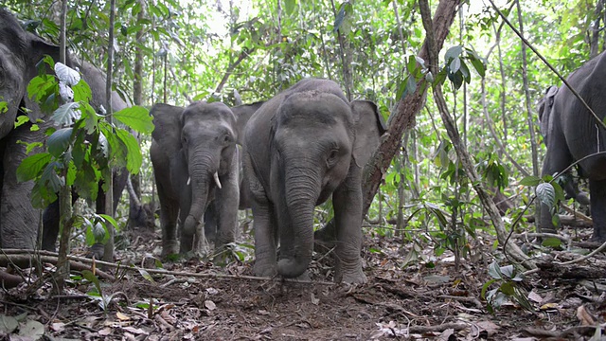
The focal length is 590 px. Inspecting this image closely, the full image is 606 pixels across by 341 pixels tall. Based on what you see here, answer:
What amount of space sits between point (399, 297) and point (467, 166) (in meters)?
1.52

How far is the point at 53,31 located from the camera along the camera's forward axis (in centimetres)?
507

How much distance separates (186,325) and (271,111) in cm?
228

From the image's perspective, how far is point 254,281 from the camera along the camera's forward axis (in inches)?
191

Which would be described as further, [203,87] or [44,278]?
[203,87]

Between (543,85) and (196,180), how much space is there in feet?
33.1

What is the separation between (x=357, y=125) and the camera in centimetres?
511

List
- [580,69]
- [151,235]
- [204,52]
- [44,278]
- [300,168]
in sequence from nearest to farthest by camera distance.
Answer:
[44,278], [300,168], [580,69], [151,235], [204,52]

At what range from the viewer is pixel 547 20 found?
52.4 ft

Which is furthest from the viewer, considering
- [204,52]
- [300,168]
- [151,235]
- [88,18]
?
[204,52]

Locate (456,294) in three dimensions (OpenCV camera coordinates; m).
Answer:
(1.15, 0.92, 4.37)

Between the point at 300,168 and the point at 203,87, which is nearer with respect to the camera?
the point at 300,168

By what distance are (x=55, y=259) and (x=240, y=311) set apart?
134 cm

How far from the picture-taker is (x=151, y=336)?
3.40 m

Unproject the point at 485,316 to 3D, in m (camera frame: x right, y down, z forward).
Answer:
(1.16, 0.93, 3.71)

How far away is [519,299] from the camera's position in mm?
3537

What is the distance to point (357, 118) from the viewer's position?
16.8ft

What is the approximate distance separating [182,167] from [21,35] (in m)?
3.17

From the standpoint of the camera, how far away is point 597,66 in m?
6.22

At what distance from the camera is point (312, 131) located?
179 inches

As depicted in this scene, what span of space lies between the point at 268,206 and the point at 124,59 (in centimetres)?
187

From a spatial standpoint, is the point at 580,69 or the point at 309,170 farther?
the point at 580,69

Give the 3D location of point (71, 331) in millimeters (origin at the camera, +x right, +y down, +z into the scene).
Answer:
(-1291, 895, 3266)
